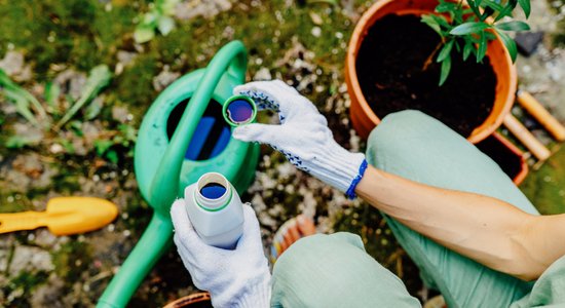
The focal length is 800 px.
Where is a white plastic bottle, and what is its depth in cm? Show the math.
Pixel: (215, 210)
Edges: (202, 176), (229, 248)
Span in the image = √((229 - 202)² + (248 - 176)²) = 77 px
Physical span ≈ 9.4 cm
Depth = focal length × physical span / span in the image = 800 × 9.4 / 77 = 97.7 cm
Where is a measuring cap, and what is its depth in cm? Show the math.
Pixel: (239, 110)
Edges: (222, 113), (256, 107)
Span in the image = √((256 - 222)² + (113 - 107)²) = 35 px
Physical span ≈ 4.6 cm
Depth = focal length × physical span / span in the image = 800 × 4.6 / 35 = 105.1 cm
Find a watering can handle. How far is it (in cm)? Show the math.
Pixel: (191, 119)
Edges: (152, 203), (236, 41)
Span in the image = √((236 - 152)² + (203 - 41)²) = 182 px
Physical span ≈ 23.4 cm
Depth = focal length × physical span / span in the image = 800 × 23.4 / 182 = 102.9 cm
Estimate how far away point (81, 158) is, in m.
1.349
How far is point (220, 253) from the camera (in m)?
1.026
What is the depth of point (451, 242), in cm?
103.7
